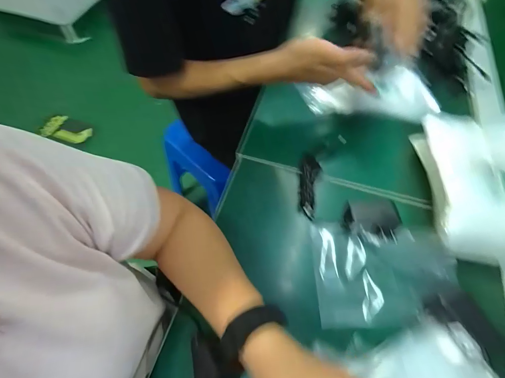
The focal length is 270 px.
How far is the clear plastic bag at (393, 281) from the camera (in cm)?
35.6
